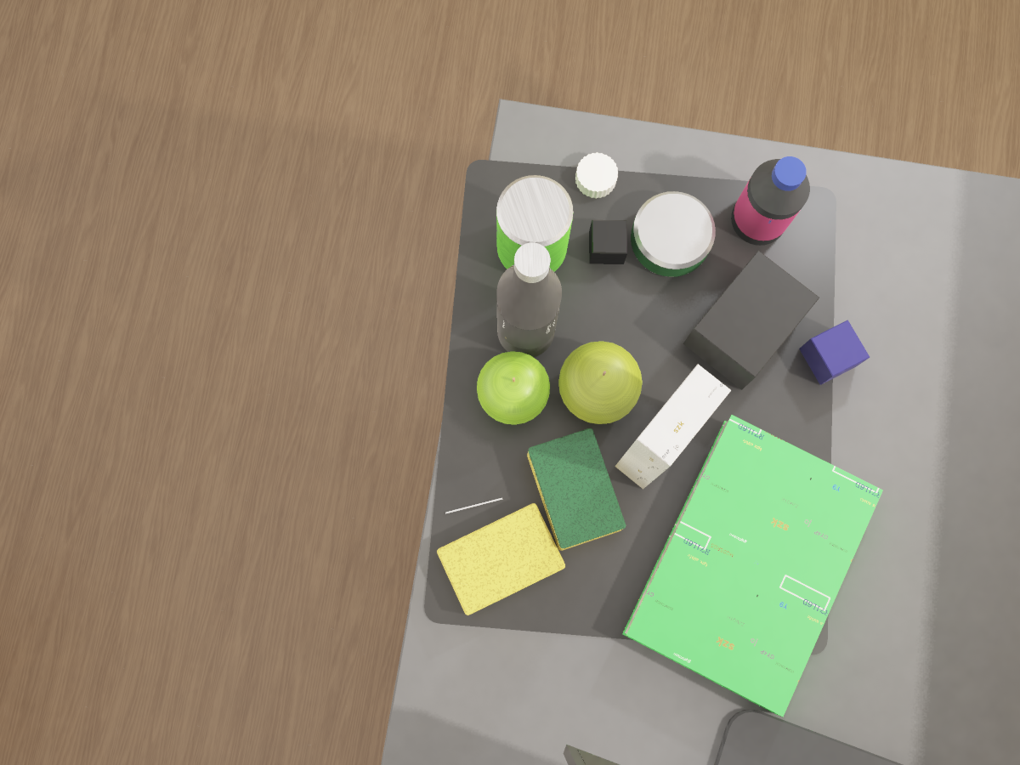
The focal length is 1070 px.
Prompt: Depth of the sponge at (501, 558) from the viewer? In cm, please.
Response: roughly 103.8 cm

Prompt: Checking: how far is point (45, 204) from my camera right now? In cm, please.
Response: roughly 206.4 cm

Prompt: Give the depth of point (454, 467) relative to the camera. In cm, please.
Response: roughly 108.5 cm

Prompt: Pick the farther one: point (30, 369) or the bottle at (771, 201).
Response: point (30, 369)

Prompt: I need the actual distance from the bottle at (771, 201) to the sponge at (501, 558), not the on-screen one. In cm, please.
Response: roughly 43.7 cm

